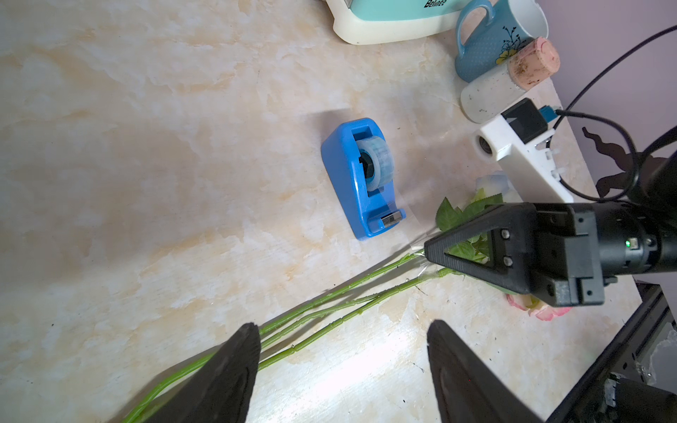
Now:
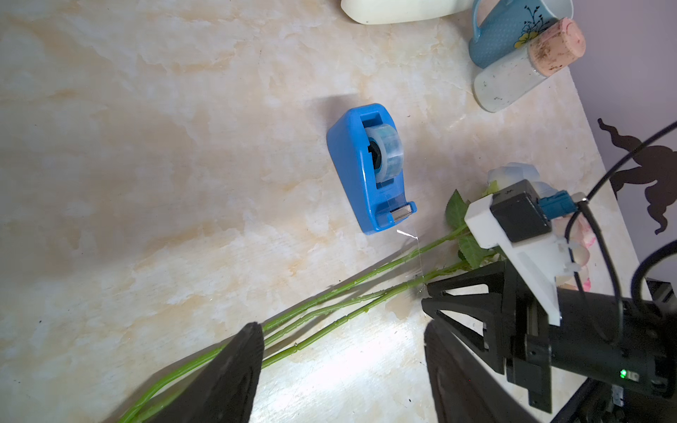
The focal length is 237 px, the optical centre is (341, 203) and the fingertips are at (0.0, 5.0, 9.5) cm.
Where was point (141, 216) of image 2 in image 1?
[147, 225]
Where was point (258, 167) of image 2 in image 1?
[257, 178]
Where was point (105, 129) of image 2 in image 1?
[115, 145]
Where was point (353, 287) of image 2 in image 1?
[348, 291]
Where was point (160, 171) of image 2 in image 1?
[165, 183]
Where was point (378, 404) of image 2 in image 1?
[372, 405]
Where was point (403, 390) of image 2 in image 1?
[397, 390]
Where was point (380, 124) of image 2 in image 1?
[371, 137]
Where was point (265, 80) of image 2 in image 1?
[263, 97]
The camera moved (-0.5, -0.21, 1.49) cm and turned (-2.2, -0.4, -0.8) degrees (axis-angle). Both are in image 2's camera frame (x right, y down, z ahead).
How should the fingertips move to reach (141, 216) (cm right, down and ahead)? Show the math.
Same point in image 1: (147, 225)
Lens distortion: small
Without the rotation = (147, 225) rotated by (2.2, 0.4, 0.8) degrees = (150, 213)
Disparity in x = 150 − 141 = 9 px, too small to triangulate
Depth ≈ 18.6 cm
Right of the camera = (x − centre x) × depth / focal length = (141 − 341) × 18.6 / 237 = -15.7 cm
Down from the camera = (y − centre y) × depth / focal length = (216 − 203) × 18.6 / 237 = 1.0 cm
Offset = (right, down, depth) − fingertips = (-15.7, 1.0, 18.6) − (0.0, 5.0, 9.5) = (-15.7, -4.0, 9.1) cm
Would the fingertips close on that exact spot? no
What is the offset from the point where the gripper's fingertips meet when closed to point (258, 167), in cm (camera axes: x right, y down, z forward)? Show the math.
Same point in image 1: (257, 178)
Lens distortion: small
Without the rotation = (257, 178) rotated by (2.2, 0.4, 0.8) degrees = (259, 168)
Disparity in x = 259 − 258 = 1 px, too small to triangulate
Depth ≈ 22.7 cm
Right of the camera ≈ -8.0 cm
Down from the camera ≈ -3.2 cm
Offset = (right, down, depth) − fingertips = (-8.0, -3.2, 22.7) − (0.0, 5.0, 9.5) = (-8.0, -8.2, 13.2) cm
Would the fingertips close on that exact spot? no
